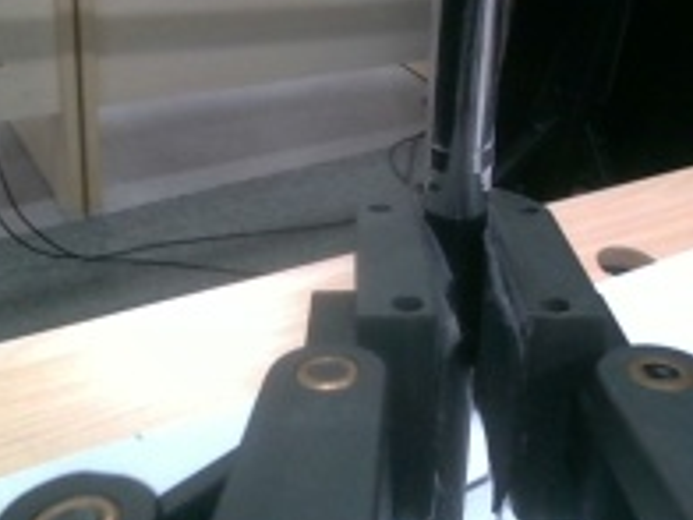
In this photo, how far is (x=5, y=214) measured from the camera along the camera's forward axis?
5.027ft

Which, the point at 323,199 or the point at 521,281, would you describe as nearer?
the point at 521,281

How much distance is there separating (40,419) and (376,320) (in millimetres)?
326

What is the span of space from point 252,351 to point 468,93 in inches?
13.48

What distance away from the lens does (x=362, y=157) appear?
1.999 meters

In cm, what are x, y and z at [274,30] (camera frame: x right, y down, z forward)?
(-15.4, -48.9, 160.4)

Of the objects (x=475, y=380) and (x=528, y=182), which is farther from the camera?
(x=528, y=182)

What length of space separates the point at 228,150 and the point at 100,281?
1.603 feet

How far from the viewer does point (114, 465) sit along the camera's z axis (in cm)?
32.2

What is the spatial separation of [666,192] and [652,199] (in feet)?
0.079

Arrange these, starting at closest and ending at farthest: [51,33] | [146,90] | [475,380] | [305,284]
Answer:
[475,380], [305,284], [51,33], [146,90]

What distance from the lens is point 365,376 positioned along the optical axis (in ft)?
0.237

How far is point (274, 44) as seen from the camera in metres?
1.625

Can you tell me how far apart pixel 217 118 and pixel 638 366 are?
5.730 ft

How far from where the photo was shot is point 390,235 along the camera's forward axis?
0.313 ft

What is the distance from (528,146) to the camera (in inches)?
63.88

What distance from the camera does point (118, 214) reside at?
1.636m

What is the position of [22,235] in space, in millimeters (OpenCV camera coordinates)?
(-641, -51, 1540)

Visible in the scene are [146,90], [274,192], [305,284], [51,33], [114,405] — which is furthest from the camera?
[274,192]

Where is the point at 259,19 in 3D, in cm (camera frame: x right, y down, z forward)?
(-18.0, -50.1, 156.9)

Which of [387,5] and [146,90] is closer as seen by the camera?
[146,90]

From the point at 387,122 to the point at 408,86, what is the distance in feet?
0.373

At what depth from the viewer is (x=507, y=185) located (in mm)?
1675
